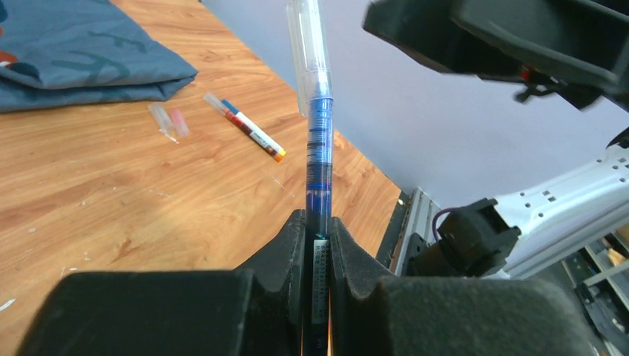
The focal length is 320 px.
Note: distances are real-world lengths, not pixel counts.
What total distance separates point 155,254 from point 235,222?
92mm

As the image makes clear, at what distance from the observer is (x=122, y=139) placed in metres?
0.324

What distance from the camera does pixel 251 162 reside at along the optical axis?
0.433 meters

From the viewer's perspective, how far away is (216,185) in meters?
0.364

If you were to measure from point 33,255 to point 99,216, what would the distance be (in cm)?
5.1

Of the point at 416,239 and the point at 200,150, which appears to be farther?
the point at 416,239

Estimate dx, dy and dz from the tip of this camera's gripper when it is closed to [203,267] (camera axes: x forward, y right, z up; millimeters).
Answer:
(137, -104, -59)

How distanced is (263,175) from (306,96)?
1.058 feet

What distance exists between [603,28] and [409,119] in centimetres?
60.0

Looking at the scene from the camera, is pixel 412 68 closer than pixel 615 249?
Yes

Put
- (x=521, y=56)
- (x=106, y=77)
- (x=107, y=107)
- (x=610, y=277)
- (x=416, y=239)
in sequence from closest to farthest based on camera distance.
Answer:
(x=521, y=56) → (x=106, y=77) → (x=107, y=107) → (x=416, y=239) → (x=610, y=277)

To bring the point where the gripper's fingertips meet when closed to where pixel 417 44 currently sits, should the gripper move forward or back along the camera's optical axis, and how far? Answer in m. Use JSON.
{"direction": "forward", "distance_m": 0.024}

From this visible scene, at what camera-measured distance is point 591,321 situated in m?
3.717

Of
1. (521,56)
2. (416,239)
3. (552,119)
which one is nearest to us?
(521,56)

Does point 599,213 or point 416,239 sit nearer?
point 416,239

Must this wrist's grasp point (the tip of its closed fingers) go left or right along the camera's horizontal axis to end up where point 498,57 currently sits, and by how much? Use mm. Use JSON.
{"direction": "right", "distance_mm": 102}

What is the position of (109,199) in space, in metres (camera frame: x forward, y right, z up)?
(0.273, -0.182, -0.016)

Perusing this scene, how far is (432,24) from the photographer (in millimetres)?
173

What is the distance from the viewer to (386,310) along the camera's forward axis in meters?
0.032

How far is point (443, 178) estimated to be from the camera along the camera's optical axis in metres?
0.737

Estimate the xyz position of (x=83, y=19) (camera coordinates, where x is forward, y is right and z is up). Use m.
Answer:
(0.362, -0.271, 0.185)

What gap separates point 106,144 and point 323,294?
0.989ft

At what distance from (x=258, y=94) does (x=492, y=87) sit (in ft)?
1.519

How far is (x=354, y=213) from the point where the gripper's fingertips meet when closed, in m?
0.363

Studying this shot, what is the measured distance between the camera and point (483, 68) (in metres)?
0.187

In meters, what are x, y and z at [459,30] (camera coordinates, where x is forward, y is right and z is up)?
(0.183, 0.080, 0.087)

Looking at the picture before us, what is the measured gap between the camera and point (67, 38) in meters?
0.323
